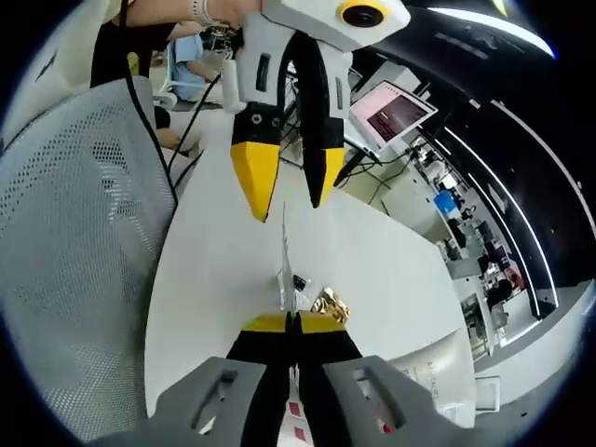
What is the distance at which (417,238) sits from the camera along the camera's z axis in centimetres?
73.0

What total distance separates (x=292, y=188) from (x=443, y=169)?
4.75m

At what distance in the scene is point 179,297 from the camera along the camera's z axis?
17.1 cm

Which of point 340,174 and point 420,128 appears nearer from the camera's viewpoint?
point 340,174

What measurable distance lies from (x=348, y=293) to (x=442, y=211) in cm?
254.4

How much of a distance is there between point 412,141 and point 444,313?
5.00m

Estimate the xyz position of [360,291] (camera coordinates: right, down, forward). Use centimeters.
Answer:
(12.0, 12.2, 33.2)

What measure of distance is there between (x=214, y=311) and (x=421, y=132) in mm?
5660

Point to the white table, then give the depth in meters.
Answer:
(214, 279), 0.208 meters

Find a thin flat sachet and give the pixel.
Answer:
(284, 265)

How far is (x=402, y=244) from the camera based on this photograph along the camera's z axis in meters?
0.58

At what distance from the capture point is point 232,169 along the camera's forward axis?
1.102 feet

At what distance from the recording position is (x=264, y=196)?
0.11 m

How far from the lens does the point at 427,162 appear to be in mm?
3871

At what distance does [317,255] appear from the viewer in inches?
12.85

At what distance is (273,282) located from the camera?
249 mm

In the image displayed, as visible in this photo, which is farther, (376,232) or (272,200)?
(376,232)

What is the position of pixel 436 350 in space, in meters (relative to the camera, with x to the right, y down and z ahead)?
(0.089, 0.080, 0.081)

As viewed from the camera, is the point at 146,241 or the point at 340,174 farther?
the point at 340,174

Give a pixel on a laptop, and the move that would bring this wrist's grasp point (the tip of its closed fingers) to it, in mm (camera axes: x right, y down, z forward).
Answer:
(397,112), offset (307, -406, 356)
